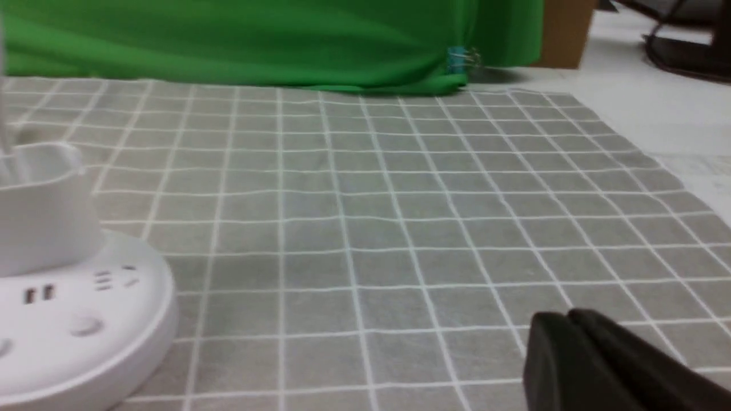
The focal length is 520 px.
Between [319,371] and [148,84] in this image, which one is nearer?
[319,371]

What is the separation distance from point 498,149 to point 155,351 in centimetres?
39.3

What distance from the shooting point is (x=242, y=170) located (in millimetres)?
468

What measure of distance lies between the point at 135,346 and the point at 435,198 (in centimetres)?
27.3

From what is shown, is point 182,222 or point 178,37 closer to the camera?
point 182,222

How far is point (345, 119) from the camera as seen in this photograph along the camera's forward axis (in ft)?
1.899

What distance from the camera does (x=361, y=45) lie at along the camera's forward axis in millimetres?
639

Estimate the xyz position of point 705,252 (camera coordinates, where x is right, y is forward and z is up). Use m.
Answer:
(0.272, 0.430, -0.031)

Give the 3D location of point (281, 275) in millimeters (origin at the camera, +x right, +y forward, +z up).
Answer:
(-66, 360, -42)

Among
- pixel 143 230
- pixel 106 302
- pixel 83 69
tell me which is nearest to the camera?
pixel 106 302

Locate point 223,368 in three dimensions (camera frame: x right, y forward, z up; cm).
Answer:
(-8.6, 29.3, -8.7)

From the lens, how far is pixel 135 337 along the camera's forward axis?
10.83 inches

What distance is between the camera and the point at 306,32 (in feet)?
2.042

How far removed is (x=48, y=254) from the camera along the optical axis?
30.0 cm

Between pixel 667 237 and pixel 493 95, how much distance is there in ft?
1.017

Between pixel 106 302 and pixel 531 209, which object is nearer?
pixel 106 302

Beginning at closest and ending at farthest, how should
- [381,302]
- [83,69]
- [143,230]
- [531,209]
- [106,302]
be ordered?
[106,302] < [381,302] < [143,230] < [531,209] < [83,69]

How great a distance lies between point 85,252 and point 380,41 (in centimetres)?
44.3

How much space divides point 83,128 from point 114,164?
0.080 m

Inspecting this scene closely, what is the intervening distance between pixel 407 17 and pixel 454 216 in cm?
31.1

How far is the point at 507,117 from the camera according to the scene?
626 mm

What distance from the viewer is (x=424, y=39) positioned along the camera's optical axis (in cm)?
64.8

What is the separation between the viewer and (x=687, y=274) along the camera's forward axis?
402mm
